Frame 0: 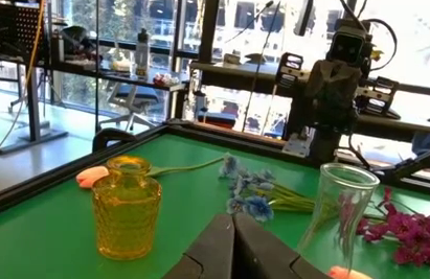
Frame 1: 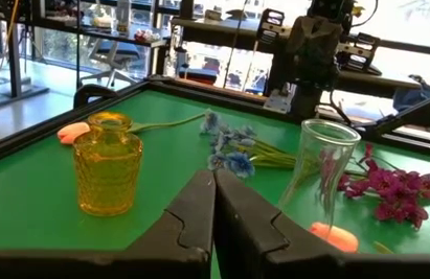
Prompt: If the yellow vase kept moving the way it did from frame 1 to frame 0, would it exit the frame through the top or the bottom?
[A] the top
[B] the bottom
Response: B

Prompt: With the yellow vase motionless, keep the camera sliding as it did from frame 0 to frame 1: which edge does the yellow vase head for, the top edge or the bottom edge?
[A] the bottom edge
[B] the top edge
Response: B

